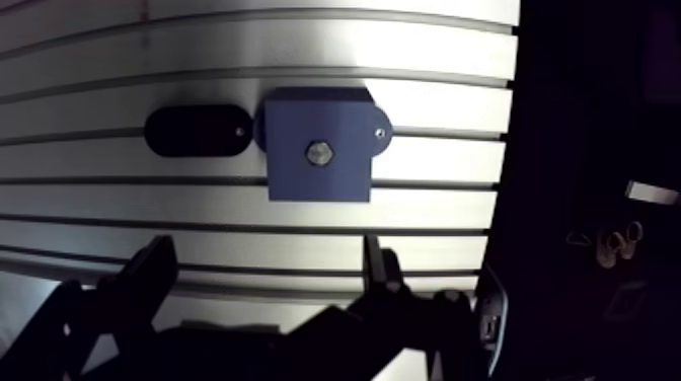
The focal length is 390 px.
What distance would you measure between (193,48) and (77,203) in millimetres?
221

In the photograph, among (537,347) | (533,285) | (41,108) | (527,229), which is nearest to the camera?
(41,108)

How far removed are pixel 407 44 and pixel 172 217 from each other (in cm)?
27.6

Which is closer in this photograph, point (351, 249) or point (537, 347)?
point (351, 249)

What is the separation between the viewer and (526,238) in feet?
4.96

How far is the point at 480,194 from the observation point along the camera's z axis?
0.36 meters

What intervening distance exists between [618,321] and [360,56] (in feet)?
7.69

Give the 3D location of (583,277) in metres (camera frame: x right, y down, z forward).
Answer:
(1.213, 0.375, 1.602)

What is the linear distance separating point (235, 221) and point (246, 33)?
0.579 ft

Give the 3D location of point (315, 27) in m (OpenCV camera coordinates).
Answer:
(-0.017, -0.141, 0.295)

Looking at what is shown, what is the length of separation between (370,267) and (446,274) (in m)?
0.28

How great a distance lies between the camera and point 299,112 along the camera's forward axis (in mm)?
256

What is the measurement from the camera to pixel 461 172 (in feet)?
1.14

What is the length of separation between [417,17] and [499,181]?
171 millimetres

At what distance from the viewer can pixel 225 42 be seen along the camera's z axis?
29.8 centimetres

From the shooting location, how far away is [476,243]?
1.245 ft

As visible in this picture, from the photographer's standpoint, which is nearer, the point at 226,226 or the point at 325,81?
the point at 325,81

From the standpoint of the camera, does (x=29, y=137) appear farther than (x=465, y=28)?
Yes

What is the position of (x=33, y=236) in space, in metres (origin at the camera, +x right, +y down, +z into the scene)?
(-0.383, 0.045, 0.381)

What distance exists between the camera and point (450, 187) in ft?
1.18

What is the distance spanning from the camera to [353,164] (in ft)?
0.89

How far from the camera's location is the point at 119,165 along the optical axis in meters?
0.34

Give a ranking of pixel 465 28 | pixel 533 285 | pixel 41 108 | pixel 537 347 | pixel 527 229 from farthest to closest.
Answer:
pixel 537 347 → pixel 533 285 → pixel 527 229 → pixel 41 108 → pixel 465 28
